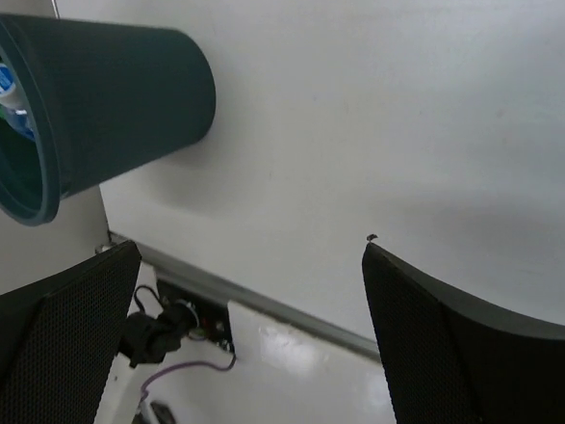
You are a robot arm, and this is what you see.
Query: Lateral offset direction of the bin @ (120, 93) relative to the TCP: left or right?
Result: Left
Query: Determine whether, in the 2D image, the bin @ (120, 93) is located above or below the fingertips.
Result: Above
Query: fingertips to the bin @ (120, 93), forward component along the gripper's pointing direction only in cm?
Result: About 24.5 cm
